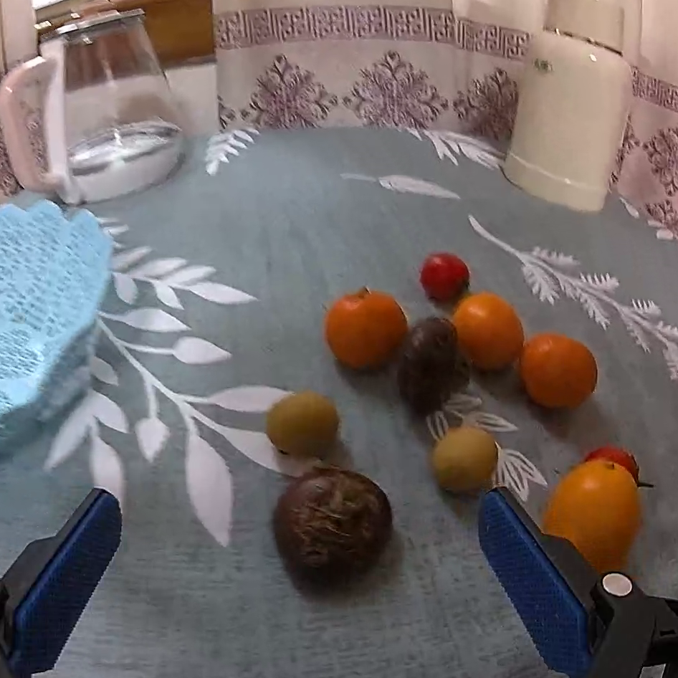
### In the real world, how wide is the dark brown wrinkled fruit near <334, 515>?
4.0 cm

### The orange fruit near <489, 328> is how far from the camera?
19.3 cm

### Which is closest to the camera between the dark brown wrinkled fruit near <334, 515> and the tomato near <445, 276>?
The dark brown wrinkled fruit

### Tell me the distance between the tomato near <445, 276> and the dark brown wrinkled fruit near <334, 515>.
16.1 cm

